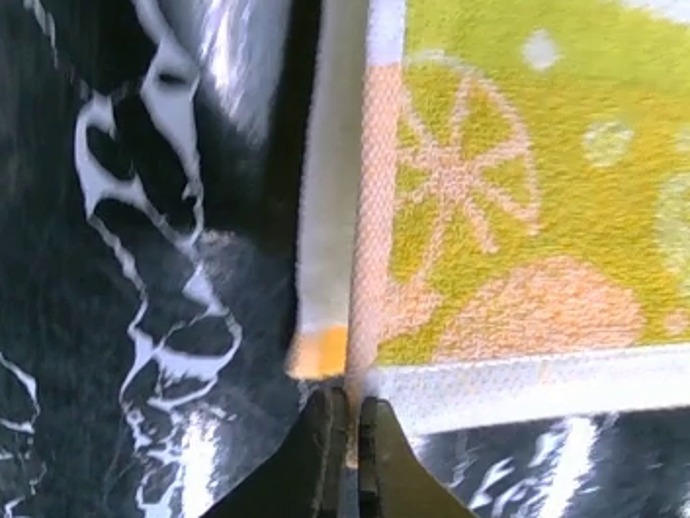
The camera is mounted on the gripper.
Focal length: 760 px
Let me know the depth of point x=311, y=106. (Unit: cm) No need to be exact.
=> about 16 cm
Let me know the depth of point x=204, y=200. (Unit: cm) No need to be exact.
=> about 17 cm
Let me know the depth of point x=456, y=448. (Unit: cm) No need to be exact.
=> about 23 cm
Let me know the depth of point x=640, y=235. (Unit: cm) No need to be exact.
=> about 19 cm
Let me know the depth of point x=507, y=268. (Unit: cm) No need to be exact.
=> about 18 cm
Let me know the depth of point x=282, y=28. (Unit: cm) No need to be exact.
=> about 15 cm
